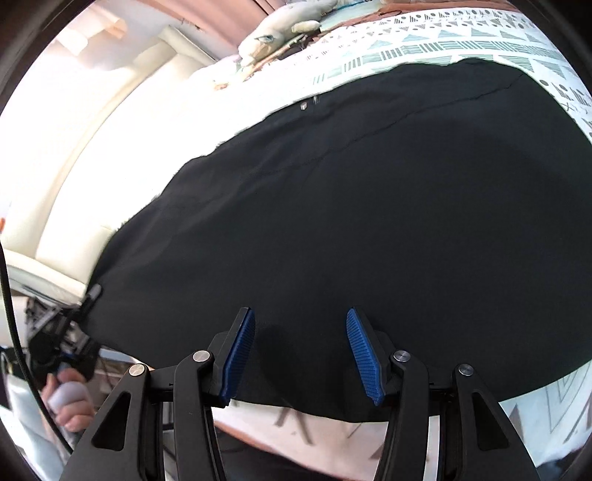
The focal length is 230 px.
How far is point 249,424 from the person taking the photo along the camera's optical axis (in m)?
0.140

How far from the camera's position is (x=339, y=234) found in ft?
0.493

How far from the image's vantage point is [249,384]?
0.428 ft

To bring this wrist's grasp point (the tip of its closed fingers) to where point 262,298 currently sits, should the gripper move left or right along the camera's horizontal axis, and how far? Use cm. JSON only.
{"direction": "left", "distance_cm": 2.5}

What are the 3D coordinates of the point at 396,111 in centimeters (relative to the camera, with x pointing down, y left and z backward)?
(-13.9, -9.6, -17.8)

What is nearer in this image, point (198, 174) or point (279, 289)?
point (279, 289)

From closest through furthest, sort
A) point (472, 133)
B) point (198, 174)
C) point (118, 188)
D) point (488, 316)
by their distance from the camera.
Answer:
point (488, 316), point (472, 133), point (198, 174), point (118, 188)

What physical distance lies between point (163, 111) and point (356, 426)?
56.93 inches

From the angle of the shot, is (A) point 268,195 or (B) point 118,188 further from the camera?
(B) point 118,188

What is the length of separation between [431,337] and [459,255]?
0.167 feet

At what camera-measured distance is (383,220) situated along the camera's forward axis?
14.3 cm

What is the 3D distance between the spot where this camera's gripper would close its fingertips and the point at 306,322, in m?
0.007

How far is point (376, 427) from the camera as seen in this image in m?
0.102

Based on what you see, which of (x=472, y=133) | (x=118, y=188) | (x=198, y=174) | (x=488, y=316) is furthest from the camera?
(x=118, y=188)

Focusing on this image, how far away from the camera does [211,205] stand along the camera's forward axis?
210 millimetres

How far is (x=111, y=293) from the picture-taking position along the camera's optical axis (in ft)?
0.617

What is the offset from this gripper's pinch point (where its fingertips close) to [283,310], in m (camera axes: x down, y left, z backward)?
(0.000, 0.010, -0.011)

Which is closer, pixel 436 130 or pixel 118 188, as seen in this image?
pixel 436 130

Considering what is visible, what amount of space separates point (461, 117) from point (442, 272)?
160 mm

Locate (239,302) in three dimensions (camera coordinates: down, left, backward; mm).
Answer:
(34, 40, -151)

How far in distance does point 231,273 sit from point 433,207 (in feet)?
0.497

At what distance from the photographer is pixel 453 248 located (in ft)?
0.378

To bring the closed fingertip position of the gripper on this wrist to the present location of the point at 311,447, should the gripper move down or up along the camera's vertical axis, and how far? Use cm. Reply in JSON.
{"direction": "down", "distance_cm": 9.4}

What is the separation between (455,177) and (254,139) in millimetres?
213

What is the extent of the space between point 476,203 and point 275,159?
7.21 inches

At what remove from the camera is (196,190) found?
240 mm

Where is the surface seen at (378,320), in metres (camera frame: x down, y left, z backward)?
(0.037, -0.045, -0.118)
